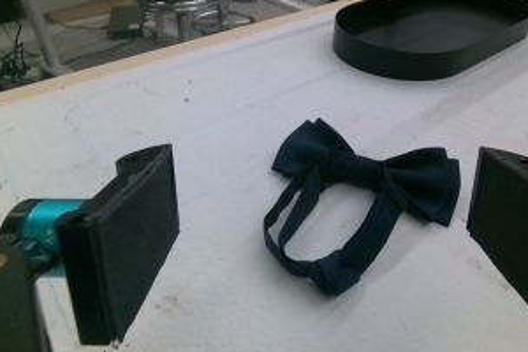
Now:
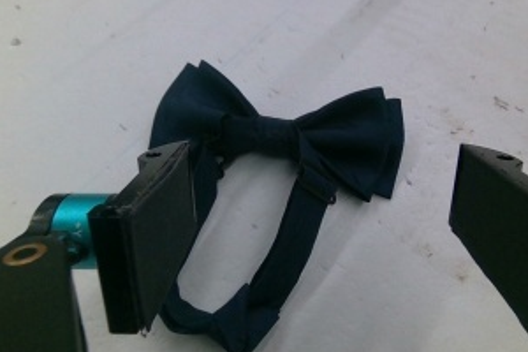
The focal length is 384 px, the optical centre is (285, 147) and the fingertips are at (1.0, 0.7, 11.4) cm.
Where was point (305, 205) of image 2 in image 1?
[385, 206]
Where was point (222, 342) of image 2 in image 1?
[320, 280]
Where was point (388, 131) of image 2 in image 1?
[448, 178]
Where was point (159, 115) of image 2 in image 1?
[283, 148]
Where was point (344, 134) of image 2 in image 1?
[416, 174]
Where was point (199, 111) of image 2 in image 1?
[313, 147]
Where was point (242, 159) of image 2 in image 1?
[338, 185]
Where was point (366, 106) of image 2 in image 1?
[433, 159]
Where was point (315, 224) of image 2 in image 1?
[391, 224]
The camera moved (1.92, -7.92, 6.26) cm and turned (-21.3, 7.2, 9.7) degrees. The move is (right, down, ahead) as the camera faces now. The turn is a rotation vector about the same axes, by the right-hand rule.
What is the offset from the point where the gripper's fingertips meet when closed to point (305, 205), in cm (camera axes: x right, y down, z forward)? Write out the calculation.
In image 1: (385, 206)
Lens distortion: small
Without the rotation = (385, 206) rotated by (21.3, -7.2, -9.7) degrees = (332, 48)
Parallax in y = 48 − 205 = -157 px
Pixels from centre = 48 − 147 = -99 px
Depth = (focal length × move down − pixels from centre × move ahead) / parallax = (384 × (-7.92) − (-99) × 6.26) / (-157) = (-3041.28 − (-619.74)) / (-157) = -2421.54 / (-157) = 15.4 cm
Right of the camera = (x − centre x) × depth / focal length = (305 − 285) × 15.4 / 384 = 0.8 cm
Down from the camera = (y − centre y) × depth / focal length = (205 − 147) × 15.4 / 384 = 2.3 cm
From the fingertips = (right, down, depth) − fingertips = (0.8, 2.3, 15.4) − (1.0, 0.7, 11.4) = (-0.2, 1.6, 4.0) cm
If I closed now, would that point be between the fingertips? no
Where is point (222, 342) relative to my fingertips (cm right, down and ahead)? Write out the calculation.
In image 1: (320, 280)
Lens distortion: small
Without the rotation = (320, 280) rotated by (21.3, -7.2, -9.7) degrees = (280, 129)
Parallax in y = 129 − 342 = -213 px
Pixels from centre = 129 − 147 = -18 px
Depth = (focal length × move down − pixels from centre × move ahead) / parallax = (384 × (-7.92) − (-18) × 6.26) / (-213) = (-3041.28 − (-112.68)) / (-213) = -2928.6 / (-213) = 13.7 cm
Right of the camera = (x − centre x) × depth / focal length = (222 − 285) × 13.7 / 384 = -2.2 cm
Down from the camera = (y − centre y) × depth / focal length = (342 − 147) × 13.7 / 384 = 7.0 cm
From the fingertips = (right, down, depth) − fingertips = (-2.2, 7.0, 13.7) − (1.0, 0.7, 11.4) = (-3.2, 6.3, 2.3) cm
If I closed now, would that point be between the fingertips? no
